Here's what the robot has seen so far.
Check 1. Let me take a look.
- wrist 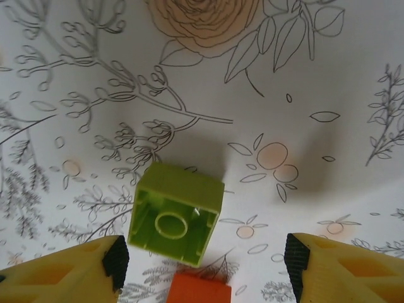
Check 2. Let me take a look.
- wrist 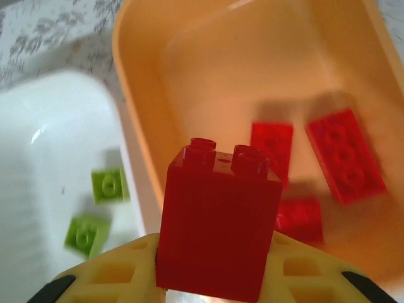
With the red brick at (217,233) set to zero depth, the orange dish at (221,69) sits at six inches.
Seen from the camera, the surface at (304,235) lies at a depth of seven inches.
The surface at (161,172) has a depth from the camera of seven inches.
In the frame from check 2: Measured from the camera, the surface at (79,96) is nine inches away.
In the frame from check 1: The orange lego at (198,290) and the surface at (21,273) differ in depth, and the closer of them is the surface at (21,273).
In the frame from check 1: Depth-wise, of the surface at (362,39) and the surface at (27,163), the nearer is the surface at (362,39).
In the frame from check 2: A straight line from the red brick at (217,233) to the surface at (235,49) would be eight inches long.
